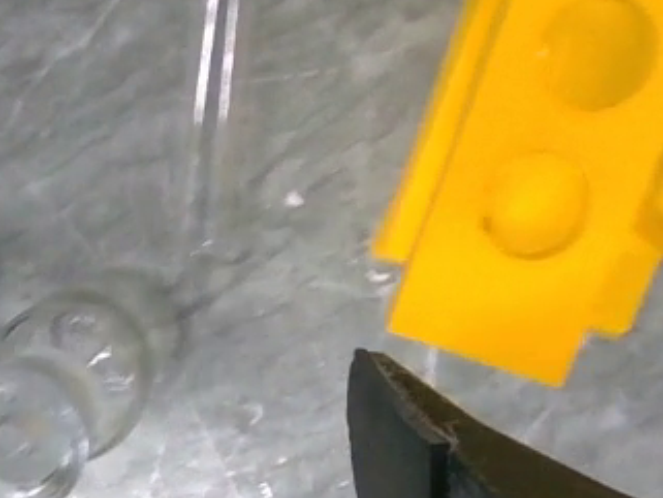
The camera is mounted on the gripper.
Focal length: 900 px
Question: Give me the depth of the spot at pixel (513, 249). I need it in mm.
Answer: 192 mm.

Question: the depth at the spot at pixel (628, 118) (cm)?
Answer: 18.5 cm.

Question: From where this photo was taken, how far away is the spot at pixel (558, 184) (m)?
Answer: 0.189 m.

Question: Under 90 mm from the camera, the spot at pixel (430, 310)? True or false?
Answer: False.

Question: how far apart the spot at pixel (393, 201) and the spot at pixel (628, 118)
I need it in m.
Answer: 0.102 m.

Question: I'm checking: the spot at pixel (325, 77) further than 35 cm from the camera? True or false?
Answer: False.

